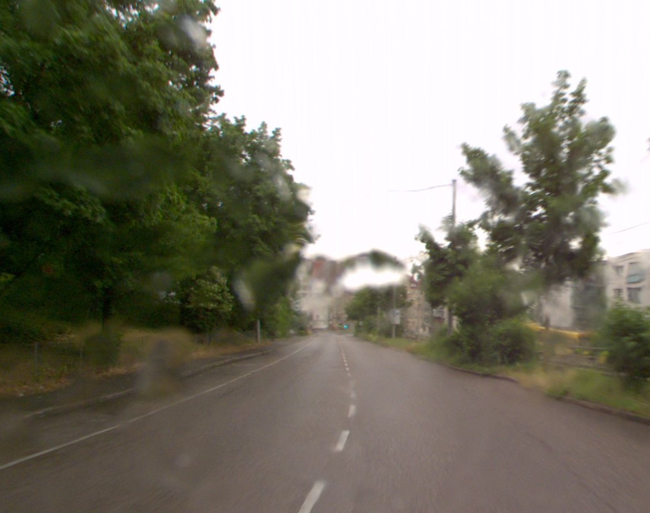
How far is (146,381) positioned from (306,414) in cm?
1029

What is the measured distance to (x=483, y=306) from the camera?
2012cm

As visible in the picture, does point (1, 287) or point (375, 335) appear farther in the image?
point (375, 335)

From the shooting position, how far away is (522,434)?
24.5ft

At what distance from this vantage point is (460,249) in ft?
80.0

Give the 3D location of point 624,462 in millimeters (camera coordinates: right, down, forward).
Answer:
(3345, 2276, 5442)

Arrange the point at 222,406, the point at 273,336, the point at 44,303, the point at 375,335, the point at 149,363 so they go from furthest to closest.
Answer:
1. the point at 375,335
2. the point at 273,336
3. the point at 44,303
4. the point at 149,363
5. the point at 222,406

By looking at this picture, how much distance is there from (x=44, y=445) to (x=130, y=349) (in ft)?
51.7

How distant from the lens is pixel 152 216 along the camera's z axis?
1645 cm

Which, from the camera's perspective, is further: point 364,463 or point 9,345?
point 9,345

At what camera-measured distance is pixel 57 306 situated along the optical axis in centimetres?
2958

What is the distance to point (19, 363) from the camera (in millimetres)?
18113

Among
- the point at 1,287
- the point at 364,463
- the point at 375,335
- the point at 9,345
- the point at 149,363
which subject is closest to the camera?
the point at 364,463

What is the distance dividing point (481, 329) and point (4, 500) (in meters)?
17.0

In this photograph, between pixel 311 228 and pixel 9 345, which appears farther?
pixel 311 228

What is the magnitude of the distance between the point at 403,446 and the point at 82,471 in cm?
378

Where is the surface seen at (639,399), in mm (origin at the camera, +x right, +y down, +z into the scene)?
(5615, 2484, 8708)

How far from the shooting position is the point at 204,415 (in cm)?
1160

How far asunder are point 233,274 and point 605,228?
82.3ft

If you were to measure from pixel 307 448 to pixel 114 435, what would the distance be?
3842mm

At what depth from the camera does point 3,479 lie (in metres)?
7.35

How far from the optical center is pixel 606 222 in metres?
12.9

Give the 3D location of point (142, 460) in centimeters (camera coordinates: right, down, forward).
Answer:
(-222, 262, 781)
